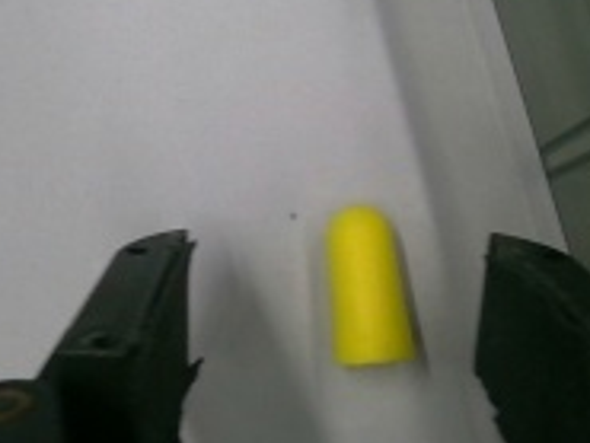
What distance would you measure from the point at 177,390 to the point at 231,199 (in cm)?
3.8

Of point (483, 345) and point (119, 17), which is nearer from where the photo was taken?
point (483, 345)

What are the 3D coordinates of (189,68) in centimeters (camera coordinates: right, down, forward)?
(-1.8, -2.6, 11.7)

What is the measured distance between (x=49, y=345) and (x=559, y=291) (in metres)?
0.078

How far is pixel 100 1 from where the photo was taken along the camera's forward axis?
0.118 meters

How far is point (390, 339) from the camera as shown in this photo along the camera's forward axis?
0.334ft

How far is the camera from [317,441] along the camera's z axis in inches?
4.33

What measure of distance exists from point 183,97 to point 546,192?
62 mm

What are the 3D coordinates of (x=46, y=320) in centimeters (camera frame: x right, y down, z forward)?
(-4.0, 1.6, 11.1)

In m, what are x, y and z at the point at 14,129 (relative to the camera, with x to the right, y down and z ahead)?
(-0.047, -0.015, 0.114)

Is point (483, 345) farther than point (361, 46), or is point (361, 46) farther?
point (361, 46)

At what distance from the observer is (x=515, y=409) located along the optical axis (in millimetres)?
82

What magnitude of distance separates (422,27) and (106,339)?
7.9 centimetres

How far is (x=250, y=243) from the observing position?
11.4cm

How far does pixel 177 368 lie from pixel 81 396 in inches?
0.83

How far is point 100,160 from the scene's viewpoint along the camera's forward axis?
0.375 feet

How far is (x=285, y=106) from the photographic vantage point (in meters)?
0.117

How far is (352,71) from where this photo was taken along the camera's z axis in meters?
0.118

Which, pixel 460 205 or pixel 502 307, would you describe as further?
pixel 460 205

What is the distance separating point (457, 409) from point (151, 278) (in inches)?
2.30

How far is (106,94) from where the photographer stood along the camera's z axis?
116 mm
